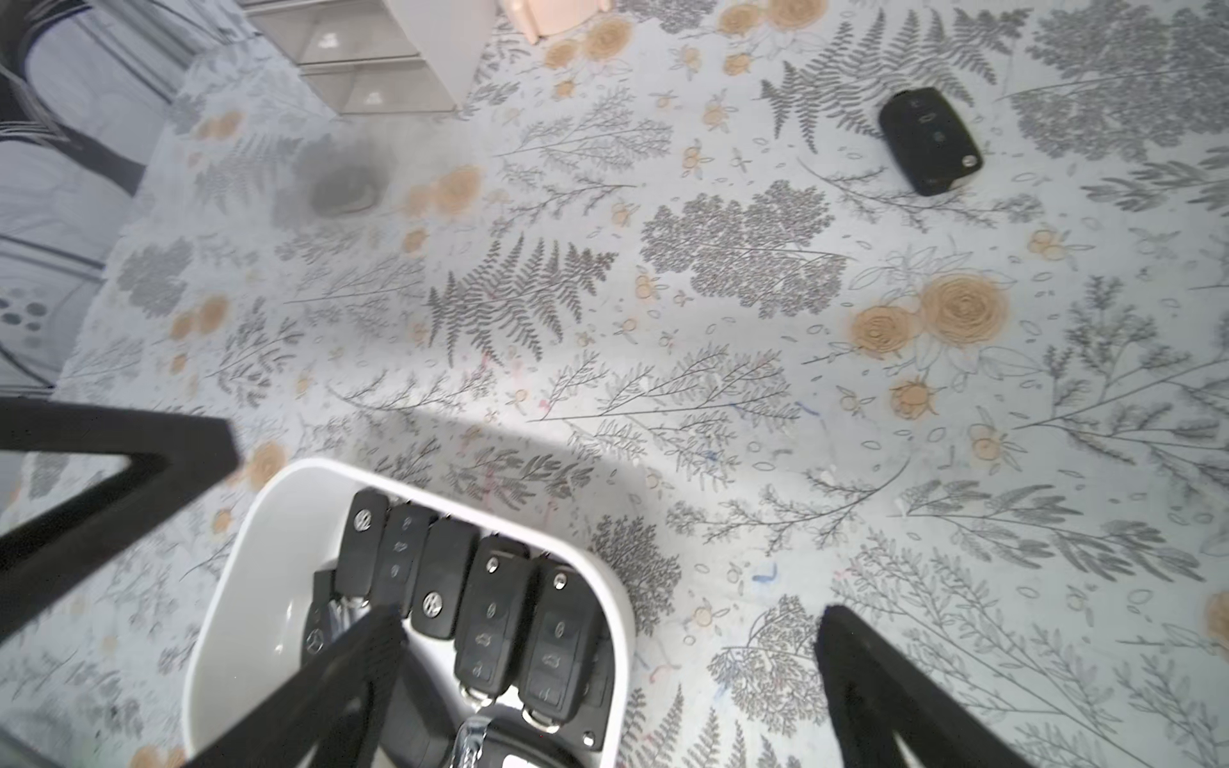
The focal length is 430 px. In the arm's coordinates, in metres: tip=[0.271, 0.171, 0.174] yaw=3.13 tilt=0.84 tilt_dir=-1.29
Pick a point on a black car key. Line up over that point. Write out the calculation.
Black car key: pixel (454, 537)
Where the gripper would land: (695, 577)
Offset right in the image: about -0.146 m
Offset up in the image: about 0.018 m
Image right, in the arm's axes = (cos(yaw), sin(yaw)) = (cos(3.13), sin(3.13)) = (-1.000, 0.012)
Image up, in the arm's axes = (-sin(yaw), cos(yaw)) = (-0.012, -1.000)
Move = offset right * image right + offset up * image up = -0.146 * (-1.000, 0.012) + 0.018 * (-0.012, -1.000) = (0.146, -0.020) m
New position = tip + move = (0.271, 0.171) + (0.146, -0.020) = (0.417, 0.151) m
Distance to move = sqrt(0.146^2 + (-0.020)^2) = 0.147 m
Lined up before the move (within 0.02 m)? 0.147 >= 0.02, so no
